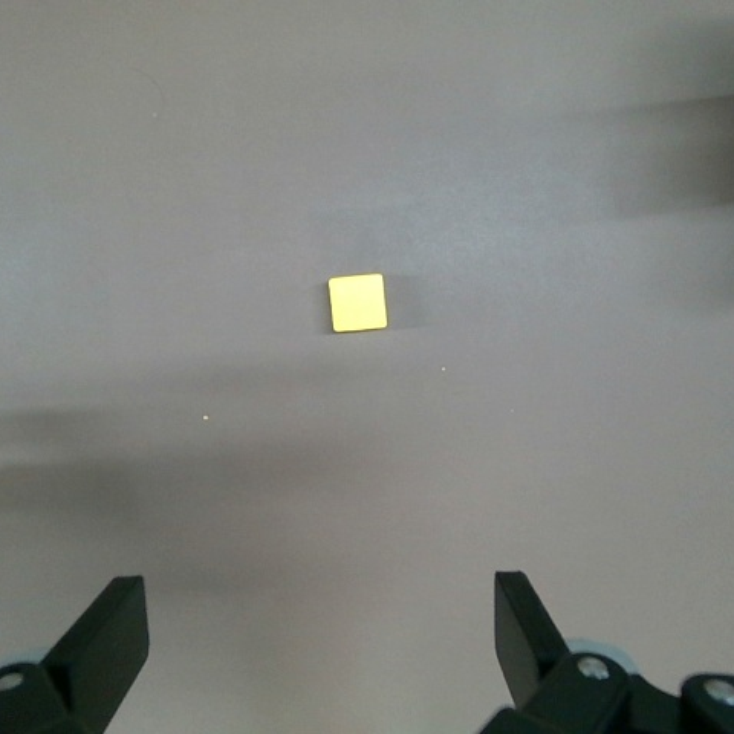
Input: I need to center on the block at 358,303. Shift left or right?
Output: right
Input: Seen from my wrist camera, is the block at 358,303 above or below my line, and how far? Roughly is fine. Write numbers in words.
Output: seventy-five millimetres up
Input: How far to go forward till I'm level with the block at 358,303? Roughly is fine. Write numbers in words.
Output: three hundred ninety millimetres
